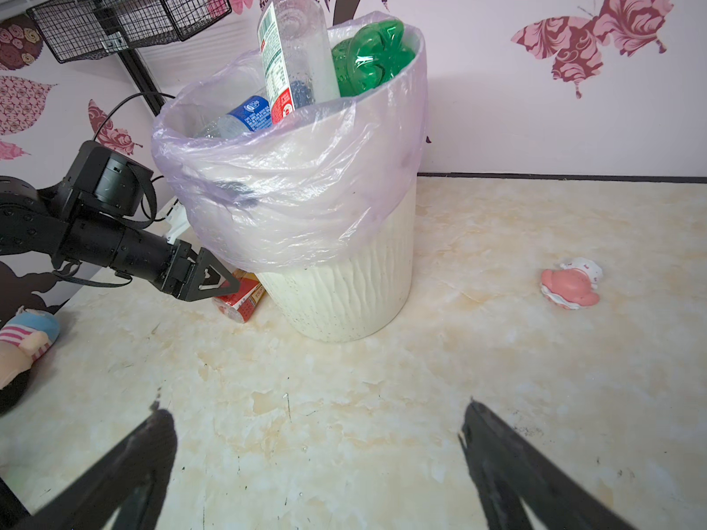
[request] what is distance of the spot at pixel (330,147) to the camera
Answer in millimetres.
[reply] 200 millimetres
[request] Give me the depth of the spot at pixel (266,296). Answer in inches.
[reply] 20.0 inches
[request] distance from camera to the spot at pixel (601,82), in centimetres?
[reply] 50.2 centimetres
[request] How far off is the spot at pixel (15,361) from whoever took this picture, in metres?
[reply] 0.434 metres
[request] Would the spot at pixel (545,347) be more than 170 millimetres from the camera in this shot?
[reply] yes
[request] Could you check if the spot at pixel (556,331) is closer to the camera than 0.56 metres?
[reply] yes
